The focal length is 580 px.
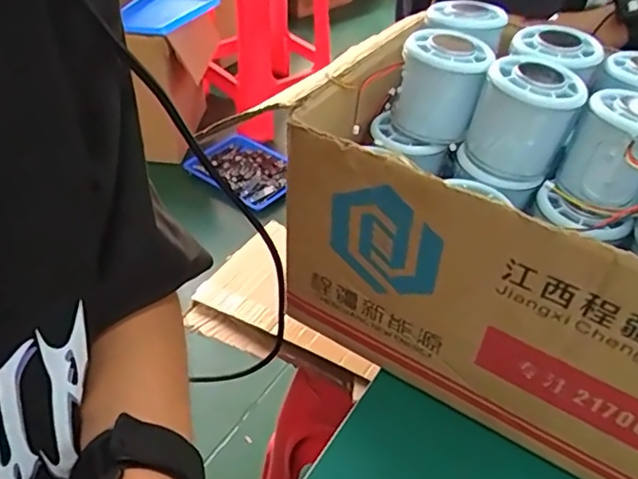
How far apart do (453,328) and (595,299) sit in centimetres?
9.0

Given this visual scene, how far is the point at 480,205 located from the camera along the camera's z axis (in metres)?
0.279

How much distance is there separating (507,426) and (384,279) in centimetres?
12.3

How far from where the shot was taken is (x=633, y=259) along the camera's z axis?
0.815 feet

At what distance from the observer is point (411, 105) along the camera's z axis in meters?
0.430

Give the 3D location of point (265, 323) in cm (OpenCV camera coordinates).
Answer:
(-6.5, 10.2, 70.4)

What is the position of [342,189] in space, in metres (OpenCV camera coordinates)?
(0.013, -0.028, 0.327)

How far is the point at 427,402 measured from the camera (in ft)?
1.304

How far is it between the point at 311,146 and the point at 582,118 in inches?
6.28

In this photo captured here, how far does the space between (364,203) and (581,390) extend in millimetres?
154

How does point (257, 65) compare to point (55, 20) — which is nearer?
point (55, 20)

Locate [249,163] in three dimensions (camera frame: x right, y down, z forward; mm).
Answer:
(-226, -248, 1885)

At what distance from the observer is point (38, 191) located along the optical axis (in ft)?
0.770

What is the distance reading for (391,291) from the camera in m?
0.353

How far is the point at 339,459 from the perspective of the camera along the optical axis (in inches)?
17.76

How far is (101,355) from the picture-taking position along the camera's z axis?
300 mm

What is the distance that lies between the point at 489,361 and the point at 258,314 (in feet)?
1.373

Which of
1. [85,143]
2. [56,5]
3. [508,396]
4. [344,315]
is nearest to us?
[56,5]

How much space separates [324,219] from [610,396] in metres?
0.183

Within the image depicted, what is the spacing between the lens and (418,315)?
351mm

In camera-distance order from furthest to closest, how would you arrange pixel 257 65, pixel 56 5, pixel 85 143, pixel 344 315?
pixel 257 65 → pixel 344 315 → pixel 85 143 → pixel 56 5

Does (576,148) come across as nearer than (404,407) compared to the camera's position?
Yes
